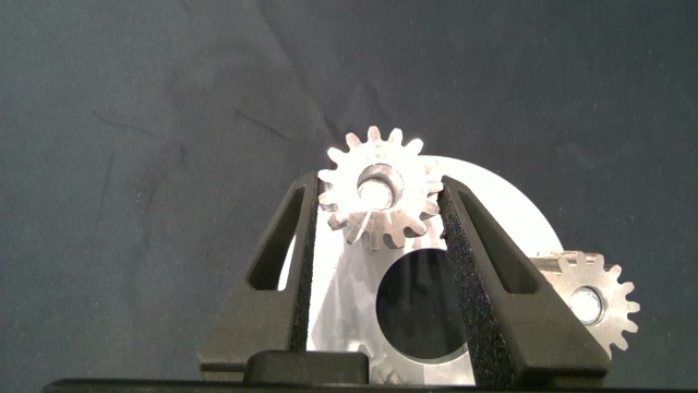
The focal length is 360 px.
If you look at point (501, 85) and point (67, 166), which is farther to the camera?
point (501, 85)

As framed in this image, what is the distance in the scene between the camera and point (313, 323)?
157 mm

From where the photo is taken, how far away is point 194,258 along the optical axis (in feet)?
0.535

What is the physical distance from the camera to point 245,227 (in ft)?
0.548

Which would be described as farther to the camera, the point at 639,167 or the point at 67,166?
the point at 639,167

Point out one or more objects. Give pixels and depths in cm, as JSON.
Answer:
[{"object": "counter", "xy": [164, 120], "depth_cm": 17.3}, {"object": "white disc", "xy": [513, 223], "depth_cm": 17.3}, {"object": "silver gear", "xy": [377, 193], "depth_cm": 12.1}]

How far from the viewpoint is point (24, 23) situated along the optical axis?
17.6 centimetres

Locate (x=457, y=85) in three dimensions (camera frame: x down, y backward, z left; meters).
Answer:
(-0.059, -0.188, -0.058)

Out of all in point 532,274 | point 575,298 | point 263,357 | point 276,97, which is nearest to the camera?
point 263,357

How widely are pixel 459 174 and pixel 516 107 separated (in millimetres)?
53

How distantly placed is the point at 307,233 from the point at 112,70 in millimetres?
153

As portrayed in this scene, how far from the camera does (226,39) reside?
0.182 meters

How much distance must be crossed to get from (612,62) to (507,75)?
0.210 feet

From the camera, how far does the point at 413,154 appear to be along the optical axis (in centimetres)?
11.4

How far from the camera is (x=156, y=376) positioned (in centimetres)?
15.4

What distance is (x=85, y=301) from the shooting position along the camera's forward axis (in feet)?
0.513

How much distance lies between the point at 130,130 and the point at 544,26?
0.748ft

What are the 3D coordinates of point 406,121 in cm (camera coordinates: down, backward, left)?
(-3.8, -18.2, -2.9)
